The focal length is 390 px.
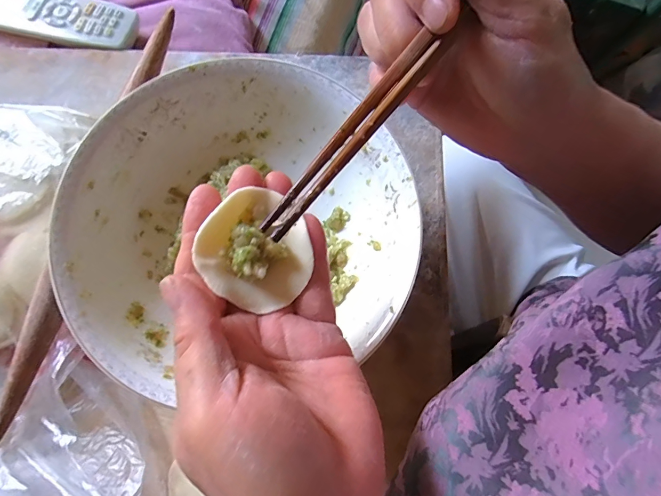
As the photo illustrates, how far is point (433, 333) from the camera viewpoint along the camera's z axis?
28.3cm

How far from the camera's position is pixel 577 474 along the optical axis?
0.164 m

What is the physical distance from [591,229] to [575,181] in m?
0.058

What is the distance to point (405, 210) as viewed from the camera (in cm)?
24.1

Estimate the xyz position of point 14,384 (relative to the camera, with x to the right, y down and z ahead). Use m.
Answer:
(-0.207, 0.089, 0.252)

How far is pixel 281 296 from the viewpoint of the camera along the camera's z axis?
0.584 ft

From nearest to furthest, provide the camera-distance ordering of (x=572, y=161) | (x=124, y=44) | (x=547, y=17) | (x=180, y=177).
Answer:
(x=547, y=17) < (x=572, y=161) < (x=180, y=177) < (x=124, y=44)

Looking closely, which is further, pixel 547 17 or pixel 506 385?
pixel 506 385

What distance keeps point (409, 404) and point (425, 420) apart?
7.4 cm

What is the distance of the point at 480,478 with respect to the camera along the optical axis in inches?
6.77

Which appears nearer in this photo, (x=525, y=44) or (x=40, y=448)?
(x=525, y=44)

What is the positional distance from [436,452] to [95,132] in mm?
274

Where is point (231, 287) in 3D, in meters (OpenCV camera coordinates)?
(-0.045, 0.018, 0.173)

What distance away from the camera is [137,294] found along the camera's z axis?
264 mm

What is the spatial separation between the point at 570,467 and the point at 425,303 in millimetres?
139

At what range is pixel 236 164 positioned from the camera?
287 millimetres

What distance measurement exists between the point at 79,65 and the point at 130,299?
231mm

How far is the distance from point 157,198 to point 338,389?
0.206m

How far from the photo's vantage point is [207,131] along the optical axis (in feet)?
0.953

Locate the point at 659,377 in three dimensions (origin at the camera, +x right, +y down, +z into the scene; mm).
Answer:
(144, 57, 169)

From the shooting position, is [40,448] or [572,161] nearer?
[572,161]

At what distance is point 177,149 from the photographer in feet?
0.941

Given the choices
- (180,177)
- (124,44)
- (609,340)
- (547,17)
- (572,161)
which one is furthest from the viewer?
(124,44)
